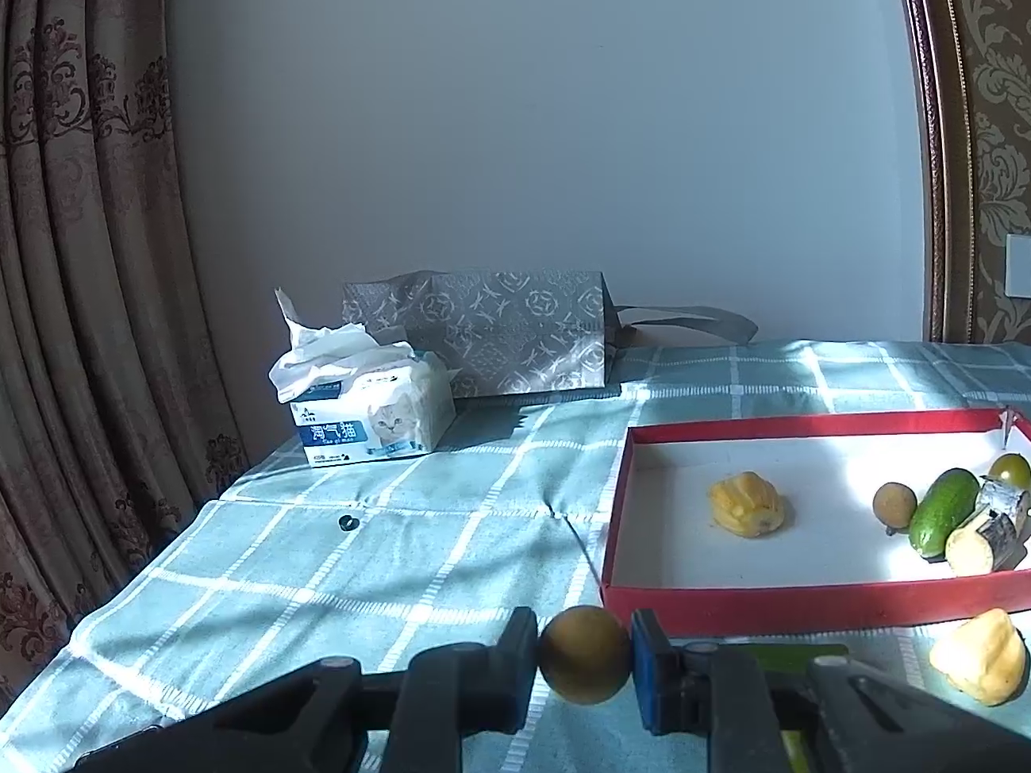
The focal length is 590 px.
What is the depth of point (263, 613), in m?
0.333
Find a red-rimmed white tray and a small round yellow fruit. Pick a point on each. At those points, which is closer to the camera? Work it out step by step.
Red-rimmed white tray: pixel (699, 594), depth ≈ 26.5 cm
Small round yellow fruit: pixel (585, 648), depth ≈ 12.5 cm
Compare the depths: 12.5 < 26.5
Closer: small round yellow fruit
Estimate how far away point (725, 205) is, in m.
0.745
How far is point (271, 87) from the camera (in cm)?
74.7
